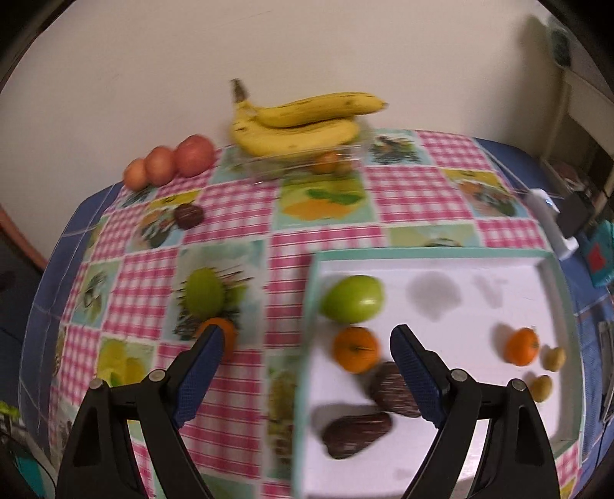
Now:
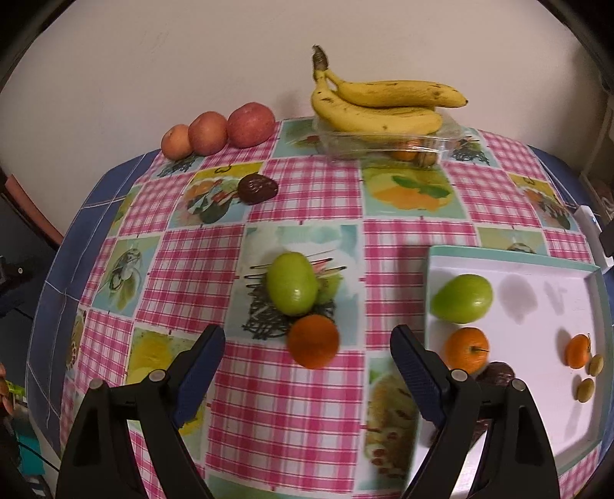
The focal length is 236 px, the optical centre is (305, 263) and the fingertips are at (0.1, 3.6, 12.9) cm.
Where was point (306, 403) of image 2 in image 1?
[215, 393]
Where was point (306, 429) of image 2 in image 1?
[217, 415]
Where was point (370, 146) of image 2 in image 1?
[287, 165]
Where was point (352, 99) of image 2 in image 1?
[269, 123]
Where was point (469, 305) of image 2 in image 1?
[353, 306]
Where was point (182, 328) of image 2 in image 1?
[134, 334]
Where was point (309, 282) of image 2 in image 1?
[214, 293]
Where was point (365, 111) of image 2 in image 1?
[279, 132]
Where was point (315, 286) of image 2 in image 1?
[221, 295]
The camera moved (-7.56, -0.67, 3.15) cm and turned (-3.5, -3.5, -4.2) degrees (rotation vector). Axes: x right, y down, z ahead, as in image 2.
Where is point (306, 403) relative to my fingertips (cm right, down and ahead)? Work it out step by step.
In image 1: (215, 393)
Lens distortion: too large to triangulate
Depth by eye ≈ 15.5 cm
Right of the camera ≈ 0.0 cm
Down from the camera ≈ 10.5 cm
From the fingertips = (right, down, depth) - fingertips = (0.0, 10.5, 15.5) - (0.1, 3.6, 12.9) = (-0.1, 6.9, 2.6) cm
If I closed now, would that point be between the fingertips? no
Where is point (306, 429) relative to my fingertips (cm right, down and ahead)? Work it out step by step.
In image 1: (217, 415)
Lens distortion: too large to triangulate
Depth by eye ≈ 14.4 cm
Right of the camera ≈ 0.0 cm
Down from the camera ≈ 12.3 cm
From the fingertips = (right, down, depth) - fingertips = (0.0, 12.3, 14.4) - (0.1, 3.6, 12.9) = (-0.1, 8.7, 1.5) cm
If I closed now, would that point be between the fingertips? no
